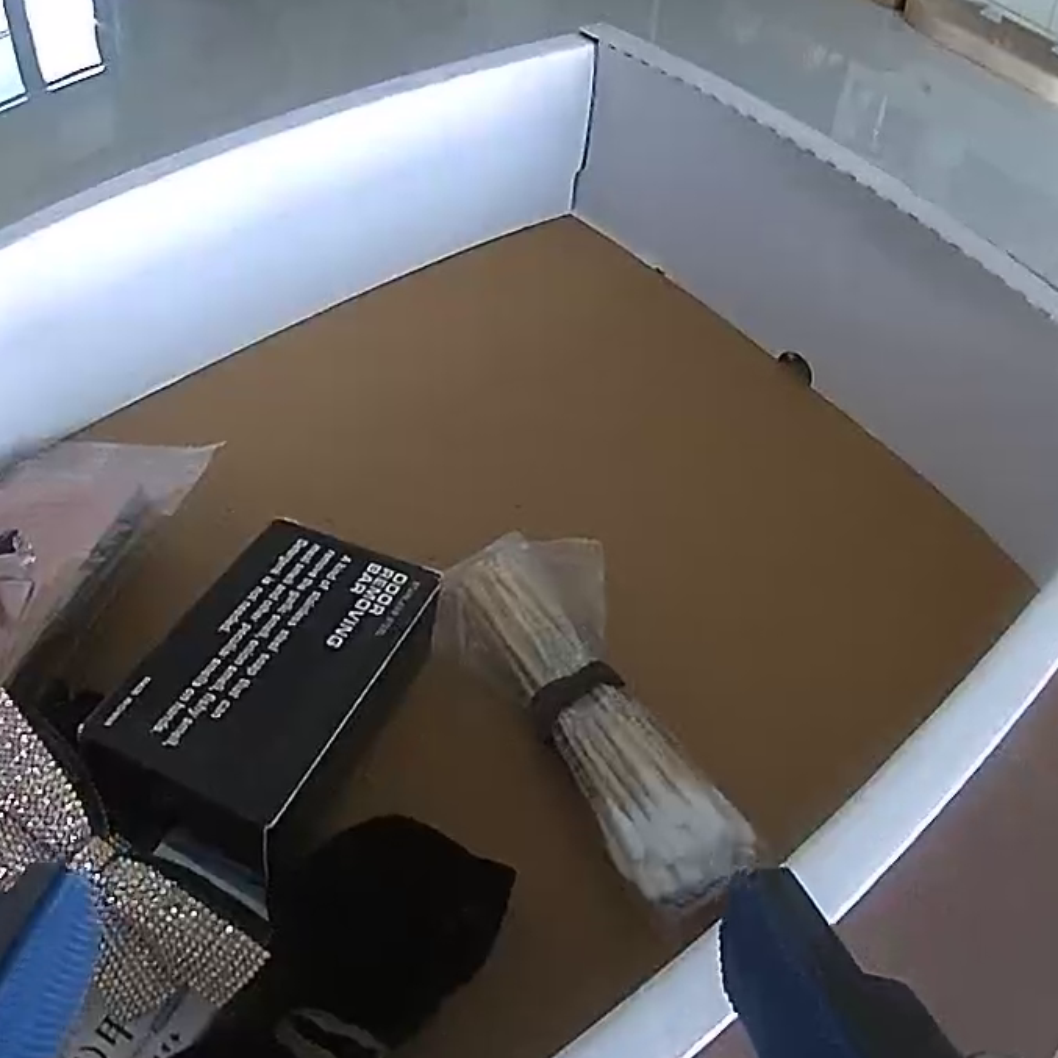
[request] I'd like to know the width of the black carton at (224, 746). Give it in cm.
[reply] about 6.3 centimetres
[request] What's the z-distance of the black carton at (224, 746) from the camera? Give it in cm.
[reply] about 24.2 centimetres
